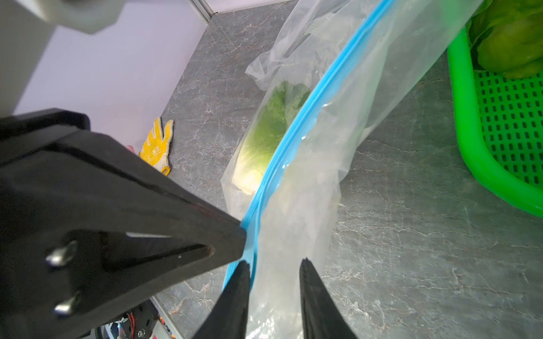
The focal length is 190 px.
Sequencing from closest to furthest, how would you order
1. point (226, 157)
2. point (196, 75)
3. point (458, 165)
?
1. point (458, 165)
2. point (226, 157)
3. point (196, 75)

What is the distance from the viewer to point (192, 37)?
667 millimetres

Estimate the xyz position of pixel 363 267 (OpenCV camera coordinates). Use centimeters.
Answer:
(11.5, 12.2, 24.1)

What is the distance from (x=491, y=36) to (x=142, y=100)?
0.749 m

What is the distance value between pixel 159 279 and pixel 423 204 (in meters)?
0.280

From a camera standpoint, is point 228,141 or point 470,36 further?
point 228,141

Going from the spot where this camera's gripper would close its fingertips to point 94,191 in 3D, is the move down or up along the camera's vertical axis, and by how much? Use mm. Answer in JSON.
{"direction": "up", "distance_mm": 43}

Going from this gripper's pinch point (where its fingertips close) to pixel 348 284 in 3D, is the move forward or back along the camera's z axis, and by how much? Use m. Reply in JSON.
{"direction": "forward", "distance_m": 0.148}

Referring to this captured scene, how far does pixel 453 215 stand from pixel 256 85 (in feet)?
1.317

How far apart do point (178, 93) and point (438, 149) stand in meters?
0.636

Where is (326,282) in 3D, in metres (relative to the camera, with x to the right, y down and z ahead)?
(0.072, 0.147, 0.255)

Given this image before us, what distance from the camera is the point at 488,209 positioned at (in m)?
0.207

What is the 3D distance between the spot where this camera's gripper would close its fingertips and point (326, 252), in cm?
19.6

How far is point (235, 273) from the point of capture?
85mm

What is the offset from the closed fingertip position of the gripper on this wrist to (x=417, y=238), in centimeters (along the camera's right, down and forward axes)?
(17.2, 3.1, 13.2)

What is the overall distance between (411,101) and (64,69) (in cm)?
73.8

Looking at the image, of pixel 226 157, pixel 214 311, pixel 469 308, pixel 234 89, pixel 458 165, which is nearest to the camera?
pixel 214 311

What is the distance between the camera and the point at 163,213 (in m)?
0.069

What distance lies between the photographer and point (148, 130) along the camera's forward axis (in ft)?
2.040

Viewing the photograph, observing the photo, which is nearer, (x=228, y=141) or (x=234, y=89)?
(x=228, y=141)

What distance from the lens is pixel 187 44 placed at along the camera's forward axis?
25.96 inches

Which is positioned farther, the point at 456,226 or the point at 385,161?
the point at 385,161

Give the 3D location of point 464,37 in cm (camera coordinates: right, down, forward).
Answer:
(18.3, -11.3, 18.1)

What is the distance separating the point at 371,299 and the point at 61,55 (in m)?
0.765

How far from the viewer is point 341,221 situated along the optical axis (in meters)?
0.270

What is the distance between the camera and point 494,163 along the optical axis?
0.145m

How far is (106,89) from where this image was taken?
20.53 inches
